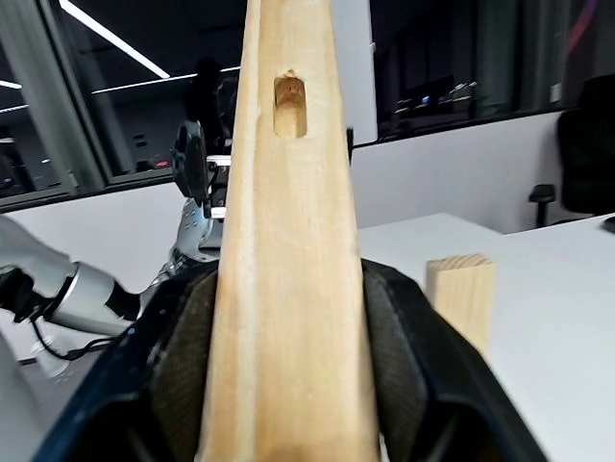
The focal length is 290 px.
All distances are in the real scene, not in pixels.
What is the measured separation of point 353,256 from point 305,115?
52 millimetres

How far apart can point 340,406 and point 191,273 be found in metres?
0.050

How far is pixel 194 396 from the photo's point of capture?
2.59 inches

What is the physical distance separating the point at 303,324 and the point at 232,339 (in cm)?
1.8

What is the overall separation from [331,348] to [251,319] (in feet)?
0.070

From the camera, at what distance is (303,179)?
9.0 centimetres

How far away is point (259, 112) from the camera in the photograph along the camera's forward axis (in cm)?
9.6

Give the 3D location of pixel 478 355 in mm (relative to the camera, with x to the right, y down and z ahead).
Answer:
(34, 21, 56)

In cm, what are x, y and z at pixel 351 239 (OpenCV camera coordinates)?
(1.4, -0.3, 8.5)

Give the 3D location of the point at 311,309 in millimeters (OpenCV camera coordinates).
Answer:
(2, 16, 76)

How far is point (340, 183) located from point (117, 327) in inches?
14.81

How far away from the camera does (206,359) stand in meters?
0.072

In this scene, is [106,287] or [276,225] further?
[106,287]

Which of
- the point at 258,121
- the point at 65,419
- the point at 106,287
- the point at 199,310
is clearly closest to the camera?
the point at 65,419

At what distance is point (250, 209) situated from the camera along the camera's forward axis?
0.283 feet

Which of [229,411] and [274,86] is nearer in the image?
[229,411]

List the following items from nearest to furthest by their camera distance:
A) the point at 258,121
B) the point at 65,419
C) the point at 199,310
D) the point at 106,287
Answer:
the point at 65,419 < the point at 199,310 < the point at 258,121 < the point at 106,287

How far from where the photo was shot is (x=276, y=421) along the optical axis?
64 mm

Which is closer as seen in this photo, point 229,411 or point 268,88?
point 229,411

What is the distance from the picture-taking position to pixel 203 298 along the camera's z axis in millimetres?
74

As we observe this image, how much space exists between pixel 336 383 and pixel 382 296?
2.3 cm

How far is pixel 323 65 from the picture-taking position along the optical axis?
0.104 meters

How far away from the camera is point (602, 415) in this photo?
29.7 centimetres
